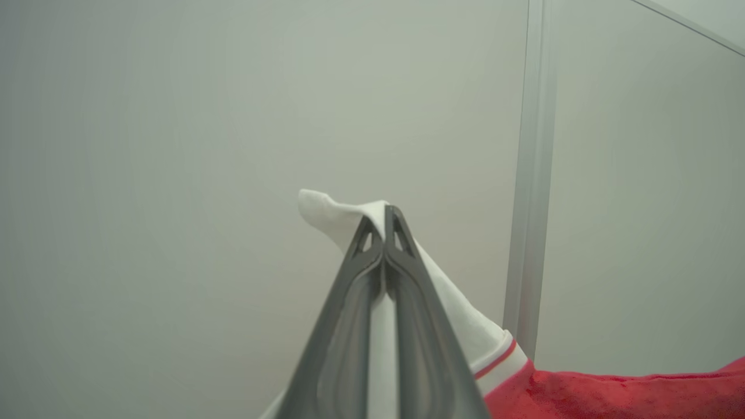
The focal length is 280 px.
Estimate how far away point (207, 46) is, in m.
0.317
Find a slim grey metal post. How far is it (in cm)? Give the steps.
Pixel: (532, 175)
Opposite edges: (515, 177), (550, 180)
Size in pixels = √((550 − 515)² + (180 − 177)²) = 35 px
True size ≈ 5.6 cm
Distance = focal length × true size / size in pixels = 280 × 5.6 / 35 = 44.8 cm
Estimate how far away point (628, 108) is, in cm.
48.2
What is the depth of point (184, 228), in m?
0.311
